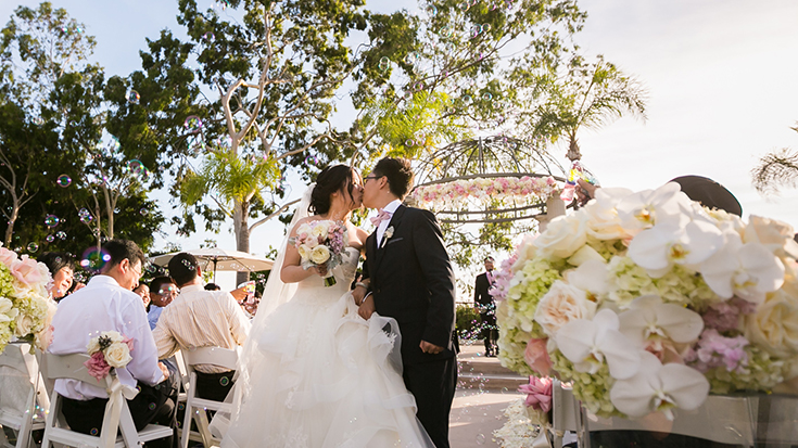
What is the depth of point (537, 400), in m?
2.064
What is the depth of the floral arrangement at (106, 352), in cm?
280.9
